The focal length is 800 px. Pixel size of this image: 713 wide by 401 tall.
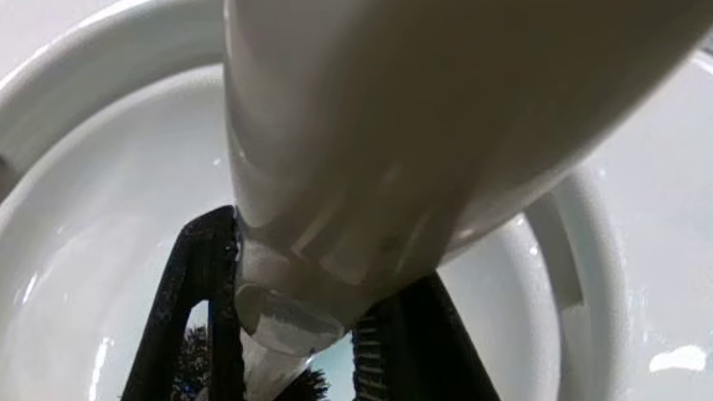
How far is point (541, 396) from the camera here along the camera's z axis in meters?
0.375

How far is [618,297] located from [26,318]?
11.14 inches

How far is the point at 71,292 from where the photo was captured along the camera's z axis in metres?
0.419

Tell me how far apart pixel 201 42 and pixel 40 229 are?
0.409 ft

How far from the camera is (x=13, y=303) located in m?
0.390

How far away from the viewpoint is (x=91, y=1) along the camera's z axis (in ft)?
1.109

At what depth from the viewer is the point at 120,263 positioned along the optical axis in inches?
17.18

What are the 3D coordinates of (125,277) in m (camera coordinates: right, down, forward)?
(-0.131, 0.044, 0.440)

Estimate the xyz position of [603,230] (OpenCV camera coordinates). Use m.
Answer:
(0.094, 0.013, 0.334)

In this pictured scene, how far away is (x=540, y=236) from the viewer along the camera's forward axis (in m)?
0.389

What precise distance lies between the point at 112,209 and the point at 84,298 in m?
0.053

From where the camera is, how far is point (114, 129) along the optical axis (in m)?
0.399

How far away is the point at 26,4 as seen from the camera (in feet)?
1.099

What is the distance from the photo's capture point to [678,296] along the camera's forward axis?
327 mm

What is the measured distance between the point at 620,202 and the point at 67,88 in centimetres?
23.8

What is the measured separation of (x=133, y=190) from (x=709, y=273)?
0.897ft

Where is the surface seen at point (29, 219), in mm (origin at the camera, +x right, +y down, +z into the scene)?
(-164, 9, 383)
